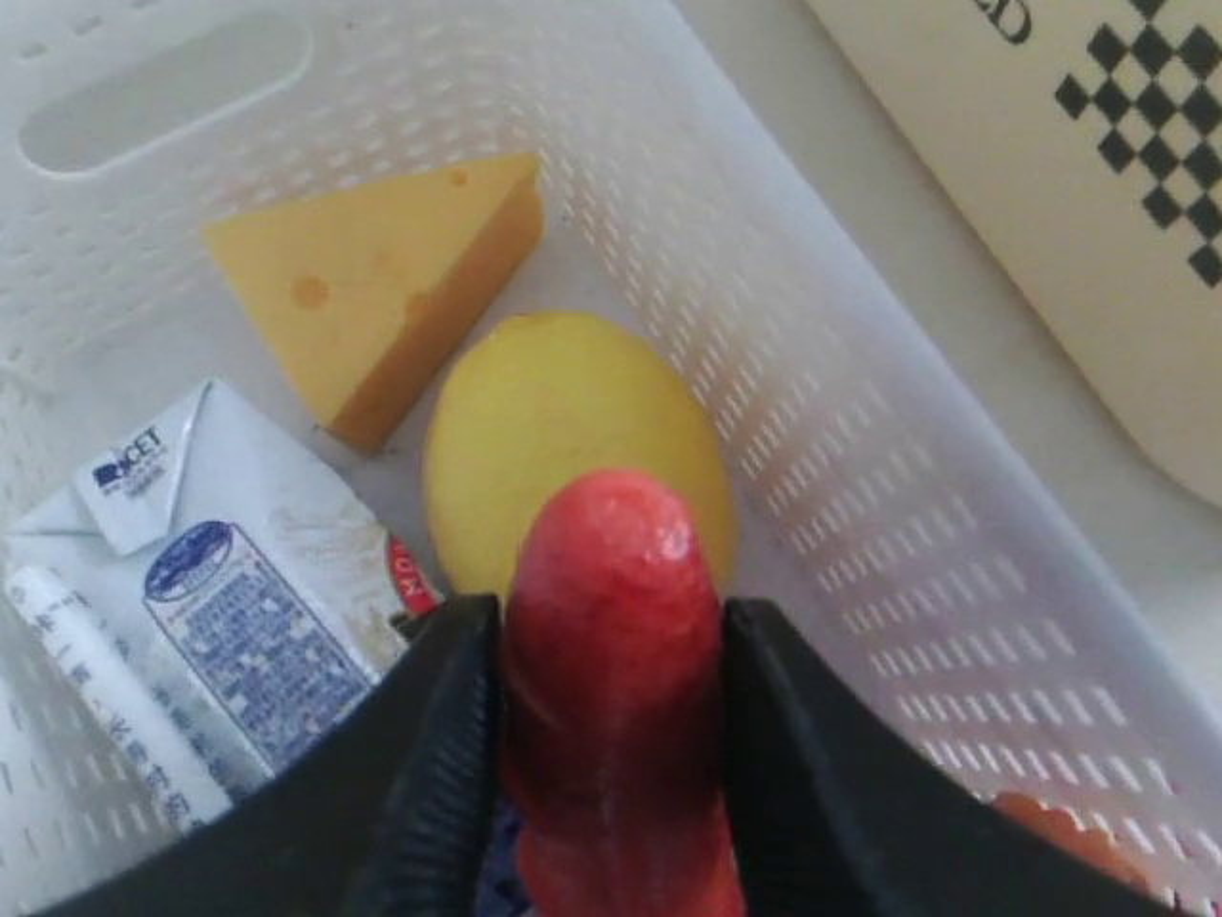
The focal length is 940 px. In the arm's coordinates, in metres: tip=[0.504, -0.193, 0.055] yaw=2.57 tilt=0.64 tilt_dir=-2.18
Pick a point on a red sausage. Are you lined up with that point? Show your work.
Red sausage: pixel (615, 667)
Spot straight below the gripper: (620, 666)
Offset right in the image ≈ -0.001 m
Offset up in the image ≈ -0.001 m
Image right, in the arm's axes = (cos(yaw), sin(yaw)) = (cos(2.57), sin(2.57)) = (-0.841, 0.541)
Image up, in the arm's axes = (-sin(yaw), cos(yaw)) = (-0.541, -0.841)
Move = offset right × image right + offset up × image up = -0.001 × (-0.841, 0.541) + (-0.001) × (-0.541, -0.841) = (0.001, 0.000) m
Target = tip + move = (0.504, -0.193) + (0.001, 0.000) = (0.505, -0.193) m
Length of the move = √(0.001² + 0.000²) = 0.001 m
Lined up (within 0.02 m)? 0.001 < 0.02, so yes
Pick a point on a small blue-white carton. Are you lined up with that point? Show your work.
Small blue-white carton: pixel (210, 591)
Spot straight below the gripper: (620, 666)
Offset right in the image ≈ -0.062 m
Offset up in the image ≈ 0.012 m
Image right, in the arm's axes = (cos(yaw), sin(yaw)) = (cos(2.57), sin(2.57)) = (-0.841, 0.541)
Image up, in the arm's axes = (-sin(yaw), cos(yaw)) = (-0.541, -0.841)
Move = offset right × image right + offset up × image up = -0.062 × (-0.841, 0.541) + 0.012 × (-0.541, -0.841) = (0.046, -0.044) m
Target = tip + move = (0.504, -0.193) + (0.046, -0.044) = (0.550, -0.237) m
Length of the move = √(0.046² + (-0.044)²) = 0.064 m
Lined up (within 0.02 m)? 0.064 ≥ 0.02, so no
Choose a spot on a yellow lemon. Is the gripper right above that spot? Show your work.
Yellow lemon: pixel (573, 449)
Spot straight below the gripper: (620, 666)
Offset right in the image ≈ -0.006 m
Offset up in the image ≈ 0.035 m
Image right, in the arm's axes = (cos(yaw), sin(yaw)) = (cos(2.57), sin(2.57)) = (-0.841, 0.541)
Image up, in the arm's axes = (-sin(yaw), cos(yaw)) = (-0.541, -0.841)
Move = offset right × image right + offset up × image up = -0.006 × (-0.841, 0.541) + 0.035 × (-0.541, -0.841) = (-0.014, -0.033) m
Target = tip + move = (0.504, -0.193) + (-0.014, -0.033) = (0.490, -0.226) m
Length of the move = √((-0.014)² + (-0.033)²) = 0.036 m
Lined up (within 0.02 m)? 0.036 ≥ 0.02, so no
